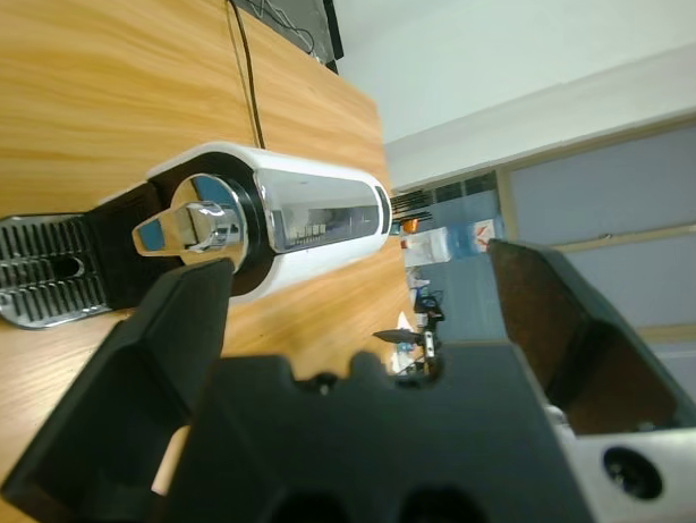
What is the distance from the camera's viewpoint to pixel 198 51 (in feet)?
1.493

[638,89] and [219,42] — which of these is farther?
[638,89]

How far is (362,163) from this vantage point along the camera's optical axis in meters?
0.895

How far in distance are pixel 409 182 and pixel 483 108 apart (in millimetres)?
497

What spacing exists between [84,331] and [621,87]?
2.023m

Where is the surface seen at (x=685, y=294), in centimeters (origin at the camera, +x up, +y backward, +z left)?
(-16.7, -167.0, -173.7)

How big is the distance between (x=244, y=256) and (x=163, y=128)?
0.888 ft

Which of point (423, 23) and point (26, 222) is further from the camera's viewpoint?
point (423, 23)

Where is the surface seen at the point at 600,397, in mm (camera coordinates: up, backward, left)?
(-30, -71, -56)

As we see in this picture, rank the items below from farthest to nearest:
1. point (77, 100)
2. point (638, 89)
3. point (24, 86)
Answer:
point (638, 89) > point (77, 100) > point (24, 86)

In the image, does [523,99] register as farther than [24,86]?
Yes

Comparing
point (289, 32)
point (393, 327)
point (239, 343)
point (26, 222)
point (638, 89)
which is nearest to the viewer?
point (26, 222)

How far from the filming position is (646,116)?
1451 millimetres

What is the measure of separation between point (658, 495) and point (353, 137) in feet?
2.923

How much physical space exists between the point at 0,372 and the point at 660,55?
2.171m

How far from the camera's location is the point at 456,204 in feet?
6.870

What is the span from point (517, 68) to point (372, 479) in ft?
6.548

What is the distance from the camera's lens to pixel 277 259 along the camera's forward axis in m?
0.207

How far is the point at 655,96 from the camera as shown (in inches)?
56.08

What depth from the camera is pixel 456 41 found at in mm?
1727

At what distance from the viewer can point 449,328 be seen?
2214 millimetres

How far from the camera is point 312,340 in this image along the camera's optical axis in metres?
0.574

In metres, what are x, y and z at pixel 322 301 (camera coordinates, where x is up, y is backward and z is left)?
(-0.074, -0.625, 0.048)
